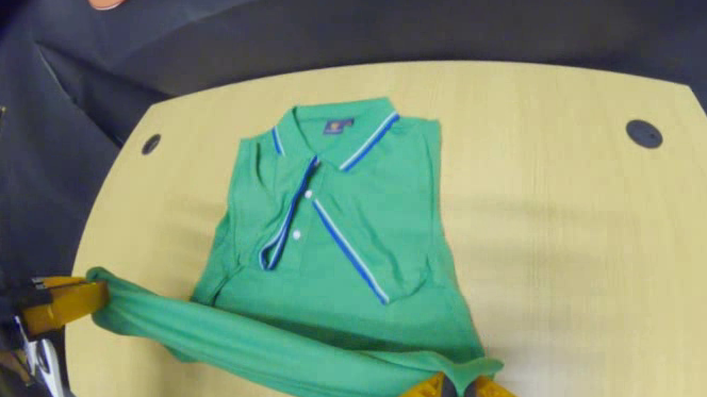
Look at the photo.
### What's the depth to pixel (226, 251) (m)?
It's 0.394 metres away.

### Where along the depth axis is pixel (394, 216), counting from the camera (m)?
I'd say 0.354 metres.

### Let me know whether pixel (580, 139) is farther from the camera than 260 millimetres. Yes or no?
Yes.

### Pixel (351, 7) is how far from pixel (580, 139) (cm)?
Somewhere around 38.0 centimetres.

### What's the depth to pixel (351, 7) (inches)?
17.0 inches from the camera.

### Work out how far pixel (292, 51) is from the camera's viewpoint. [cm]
The camera is 53.6 centimetres from pixel (292, 51).

